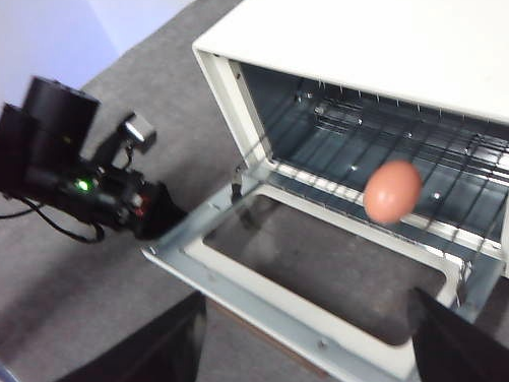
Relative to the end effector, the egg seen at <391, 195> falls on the right.
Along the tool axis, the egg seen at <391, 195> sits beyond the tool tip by 10 inches.
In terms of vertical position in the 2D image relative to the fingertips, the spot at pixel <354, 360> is further down.
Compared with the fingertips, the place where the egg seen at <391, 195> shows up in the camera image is higher.
